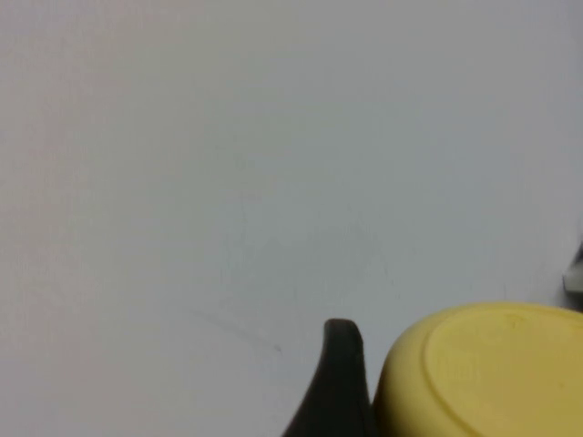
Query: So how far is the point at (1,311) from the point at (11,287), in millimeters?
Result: 18 mm.
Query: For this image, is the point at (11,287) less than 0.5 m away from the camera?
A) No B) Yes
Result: B)
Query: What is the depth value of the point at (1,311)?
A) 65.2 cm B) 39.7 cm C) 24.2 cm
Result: B)
